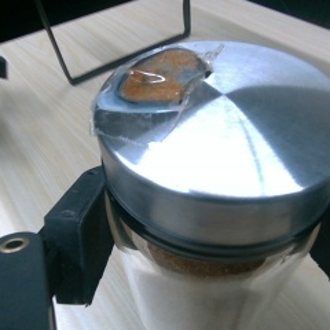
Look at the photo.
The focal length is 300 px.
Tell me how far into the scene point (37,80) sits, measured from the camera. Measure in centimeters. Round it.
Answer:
43
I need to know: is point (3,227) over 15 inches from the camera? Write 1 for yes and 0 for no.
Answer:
0
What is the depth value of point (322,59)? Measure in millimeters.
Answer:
471
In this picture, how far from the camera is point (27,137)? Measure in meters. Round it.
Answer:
0.35
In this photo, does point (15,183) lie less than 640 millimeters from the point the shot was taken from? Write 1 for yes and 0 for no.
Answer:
1
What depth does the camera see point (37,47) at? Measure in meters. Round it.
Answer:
0.50
